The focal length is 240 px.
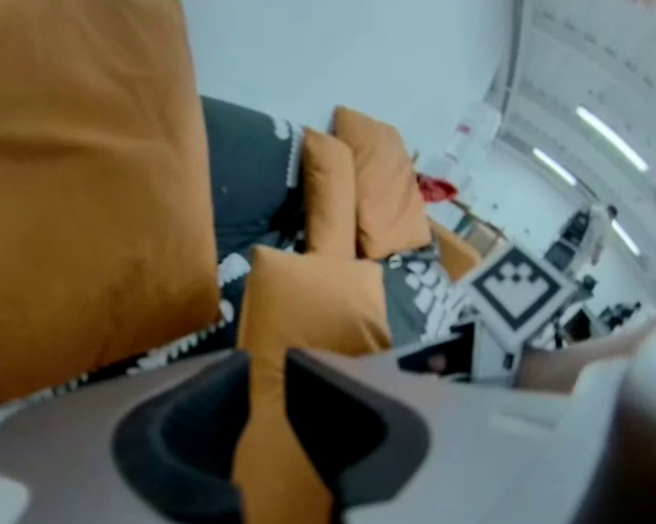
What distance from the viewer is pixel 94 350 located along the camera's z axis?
14.6cm

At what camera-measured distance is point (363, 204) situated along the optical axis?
2.332ft

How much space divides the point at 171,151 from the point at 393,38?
880 mm

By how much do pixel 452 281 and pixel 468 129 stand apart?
1.04m

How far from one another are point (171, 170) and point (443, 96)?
5.312 ft

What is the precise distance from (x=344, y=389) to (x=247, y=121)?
524mm

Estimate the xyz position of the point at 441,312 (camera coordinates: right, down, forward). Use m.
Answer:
(0.383, 0.171, 0.797)

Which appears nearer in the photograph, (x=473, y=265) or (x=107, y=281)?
(x=107, y=281)

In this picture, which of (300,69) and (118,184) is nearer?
(118,184)

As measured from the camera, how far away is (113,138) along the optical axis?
133 mm

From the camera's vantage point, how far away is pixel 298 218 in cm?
62.1

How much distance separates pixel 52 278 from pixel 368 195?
730mm

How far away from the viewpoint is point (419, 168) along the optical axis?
151.8 centimetres

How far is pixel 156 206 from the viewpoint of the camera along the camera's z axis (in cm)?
17.7

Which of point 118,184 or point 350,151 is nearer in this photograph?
point 118,184

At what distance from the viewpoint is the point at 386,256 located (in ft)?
2.63

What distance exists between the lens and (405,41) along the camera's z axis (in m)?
0.68

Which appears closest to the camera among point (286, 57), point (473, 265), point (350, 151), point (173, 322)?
point (173, 322)

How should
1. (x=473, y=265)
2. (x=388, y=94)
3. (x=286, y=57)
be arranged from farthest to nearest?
1. (x=473, y=265)
2. (x=388, y=94)
3. (x=286, y=57)

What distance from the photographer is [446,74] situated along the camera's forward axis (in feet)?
3.56

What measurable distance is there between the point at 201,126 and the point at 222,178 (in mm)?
220

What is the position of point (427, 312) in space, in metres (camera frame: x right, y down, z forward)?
(0.303, 0.154, 0.724)

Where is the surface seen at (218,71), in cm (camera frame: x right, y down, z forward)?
(-19.5, -38.0, 34.4)
